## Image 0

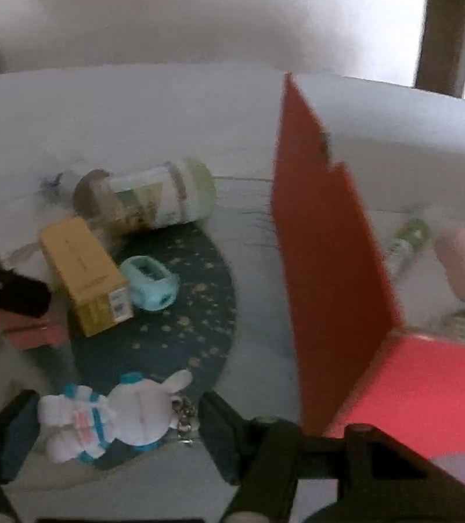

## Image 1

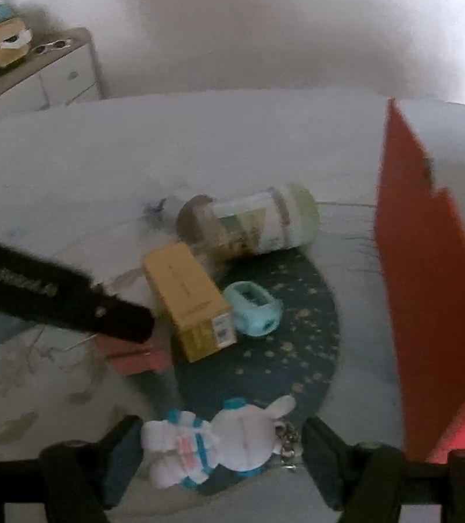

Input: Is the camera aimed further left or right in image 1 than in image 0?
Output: left
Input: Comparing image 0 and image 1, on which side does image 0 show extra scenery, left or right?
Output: right
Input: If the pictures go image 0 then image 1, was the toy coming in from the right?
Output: no
